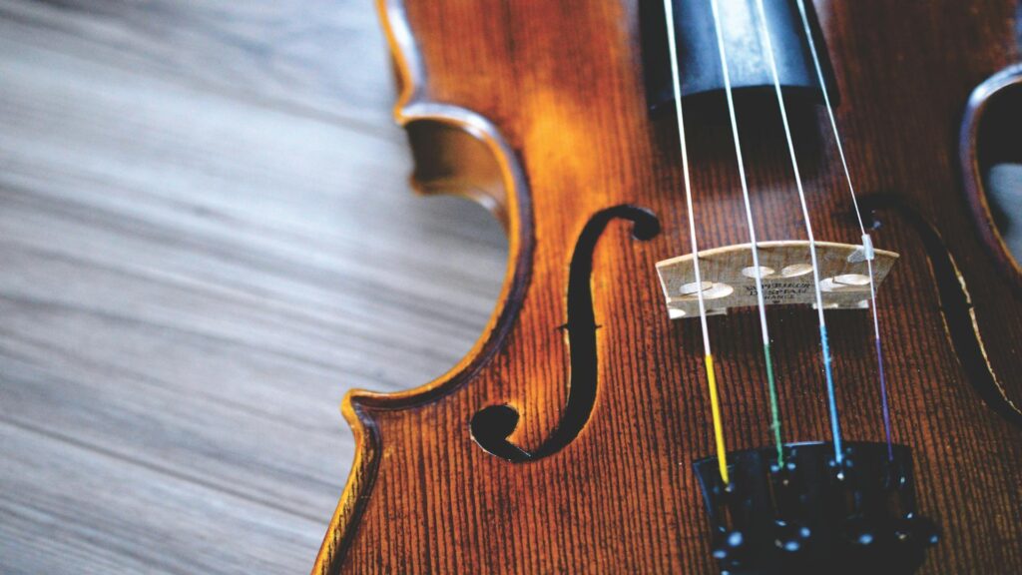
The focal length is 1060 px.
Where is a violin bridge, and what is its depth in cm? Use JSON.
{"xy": [774, 278], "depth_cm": 19.4}
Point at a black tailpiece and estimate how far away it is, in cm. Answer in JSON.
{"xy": [816, 511], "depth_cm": 17.2}
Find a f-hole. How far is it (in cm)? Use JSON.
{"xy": [580, 346], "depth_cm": 20.2}
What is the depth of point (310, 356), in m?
0.27
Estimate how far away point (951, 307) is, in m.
0.20
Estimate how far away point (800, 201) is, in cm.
21.5
